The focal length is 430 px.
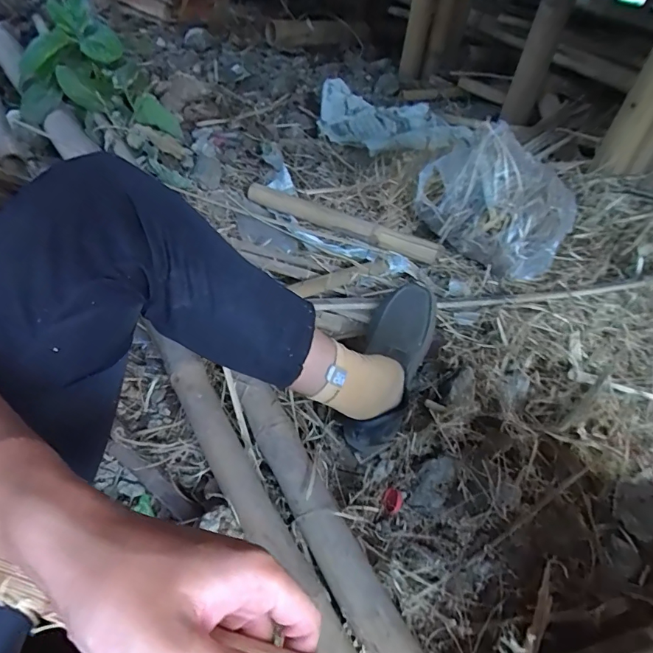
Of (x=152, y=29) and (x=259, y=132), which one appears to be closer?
(x=259, y=132)

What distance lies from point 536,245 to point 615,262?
0.226m

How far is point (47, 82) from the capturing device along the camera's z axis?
973 millimetres

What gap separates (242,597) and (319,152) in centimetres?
119.7

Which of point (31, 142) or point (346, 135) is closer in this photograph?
point (31, 142)

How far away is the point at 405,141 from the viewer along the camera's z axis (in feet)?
4.100

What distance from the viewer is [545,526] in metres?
0.577

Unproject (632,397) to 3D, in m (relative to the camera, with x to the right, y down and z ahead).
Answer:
(0.502, 0.117, 0.709)

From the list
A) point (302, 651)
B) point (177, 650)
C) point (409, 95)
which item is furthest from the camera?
point (409, 95)

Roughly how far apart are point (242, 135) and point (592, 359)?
1.019m

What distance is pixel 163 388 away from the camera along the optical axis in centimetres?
64.8

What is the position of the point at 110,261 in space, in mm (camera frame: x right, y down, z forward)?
(-180, -55, 362)

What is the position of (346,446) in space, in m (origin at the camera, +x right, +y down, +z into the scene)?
(0.031, 0.180, 0.652)

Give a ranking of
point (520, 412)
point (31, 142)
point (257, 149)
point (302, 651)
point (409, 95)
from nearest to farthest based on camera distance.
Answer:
1. point (302, 651)
2. point (520, 412)
3. point (31, 142)
4. point (257, 149)
5. point (409, 95)

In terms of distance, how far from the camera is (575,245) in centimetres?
94.6

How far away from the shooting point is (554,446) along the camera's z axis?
0.648 meters

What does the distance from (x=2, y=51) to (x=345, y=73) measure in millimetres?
1115

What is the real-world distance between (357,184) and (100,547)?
0.960 meters

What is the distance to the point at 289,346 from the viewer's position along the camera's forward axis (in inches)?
20.13

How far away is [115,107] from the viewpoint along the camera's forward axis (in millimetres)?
972

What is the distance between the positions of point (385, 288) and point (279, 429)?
0.359 m

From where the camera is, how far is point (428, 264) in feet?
2.871

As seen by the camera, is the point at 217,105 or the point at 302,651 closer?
the point at 302,651
